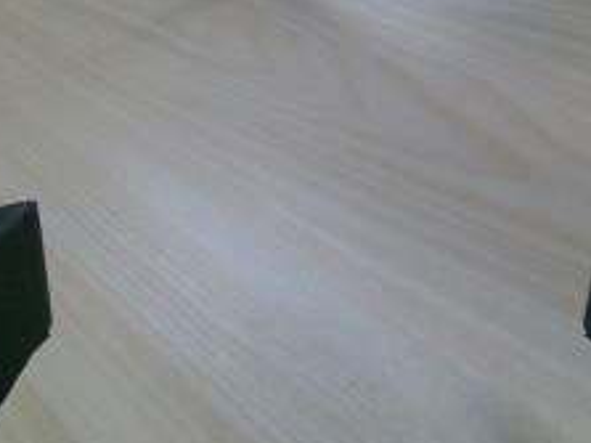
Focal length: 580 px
The camera sees the point at (197, 189) at a depth of 0.192 metres.
The distance from the camera to the point at (404, 120) is 0.198 metres.
Along the camera's viewing axis, the point at (141, 401) is 0.151 metres out.
Seen from the camera, the point at (263, 205) lies at a depth of 0.184 metres.
The camera sees the point at (14, 423) at a depth of 0.152 metres.
The real-world distance between the point at (14, 423) and the point at (404, 120) is approximately 0.150 metres.
